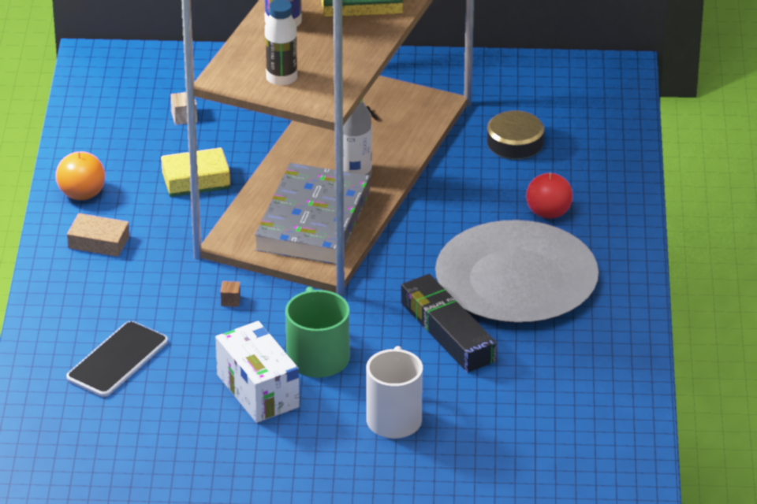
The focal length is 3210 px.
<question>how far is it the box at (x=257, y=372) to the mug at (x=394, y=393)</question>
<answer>0.6 feet</answer>
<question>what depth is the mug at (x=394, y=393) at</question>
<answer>13.9 feet</answer>
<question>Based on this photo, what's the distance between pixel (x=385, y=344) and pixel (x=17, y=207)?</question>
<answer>5.6 feet</answer>
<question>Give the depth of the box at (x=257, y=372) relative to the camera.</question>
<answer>14.1 feet</answer>
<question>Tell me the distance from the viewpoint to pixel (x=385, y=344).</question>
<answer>14.6 feet</answer>
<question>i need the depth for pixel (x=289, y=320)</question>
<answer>14.3 feet</answer>
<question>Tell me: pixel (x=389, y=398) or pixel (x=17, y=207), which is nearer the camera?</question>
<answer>Pixel (x=389, y=398)</answer>
